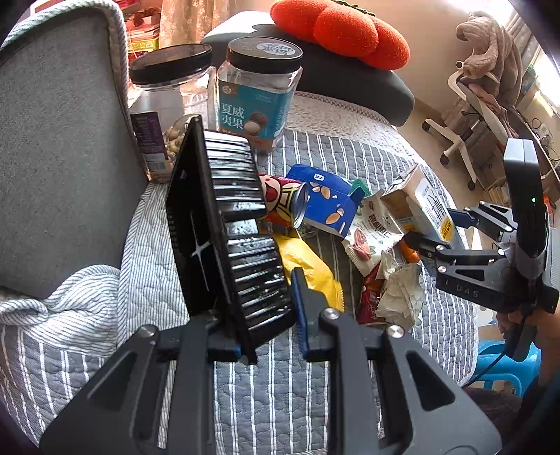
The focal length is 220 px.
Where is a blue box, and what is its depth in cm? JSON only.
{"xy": [331, 209], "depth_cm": 24.7}
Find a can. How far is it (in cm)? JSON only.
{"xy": [286, 196], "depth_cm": 21.2}
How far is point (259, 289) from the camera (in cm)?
8.6
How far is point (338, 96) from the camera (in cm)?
42.9
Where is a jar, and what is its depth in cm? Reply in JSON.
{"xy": [259, 73], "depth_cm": 19.9}
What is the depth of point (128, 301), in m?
0.181
